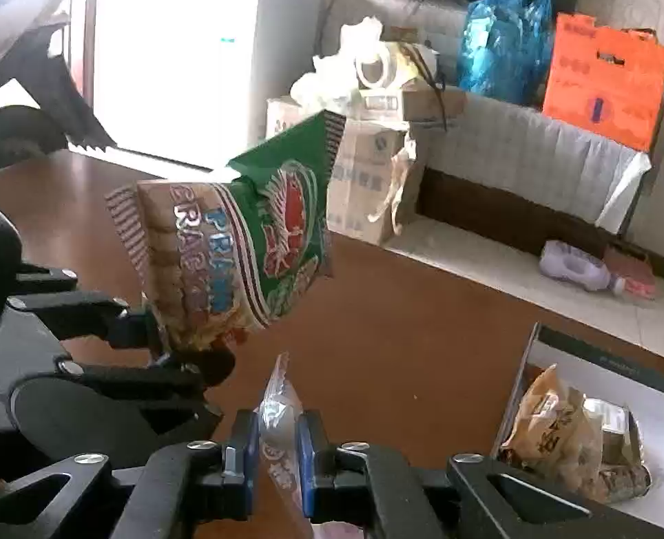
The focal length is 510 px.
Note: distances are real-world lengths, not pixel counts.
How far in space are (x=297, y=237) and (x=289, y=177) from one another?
0.029 metres

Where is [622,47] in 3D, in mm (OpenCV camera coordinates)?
(954, -723, 1366)

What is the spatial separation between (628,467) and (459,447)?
121 mm

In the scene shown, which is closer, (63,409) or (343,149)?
(63,409)

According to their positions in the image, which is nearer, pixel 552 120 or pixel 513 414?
pixel 513 414

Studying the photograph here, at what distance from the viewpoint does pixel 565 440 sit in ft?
0.866

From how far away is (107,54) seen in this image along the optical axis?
1996 millimetres

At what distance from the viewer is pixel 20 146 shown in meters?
1.107

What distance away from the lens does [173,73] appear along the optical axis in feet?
6.252

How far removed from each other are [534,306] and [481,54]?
4.783 feet

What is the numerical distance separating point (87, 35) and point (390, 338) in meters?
2.263

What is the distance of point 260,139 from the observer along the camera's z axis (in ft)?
6.460

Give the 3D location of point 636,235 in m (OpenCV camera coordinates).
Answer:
(1.310, -0.161, 1.934)

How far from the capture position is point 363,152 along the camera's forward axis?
1.541 metres

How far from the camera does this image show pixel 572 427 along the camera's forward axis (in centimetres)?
26.4

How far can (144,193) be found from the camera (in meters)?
0.185

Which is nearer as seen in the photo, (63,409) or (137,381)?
(63,409)
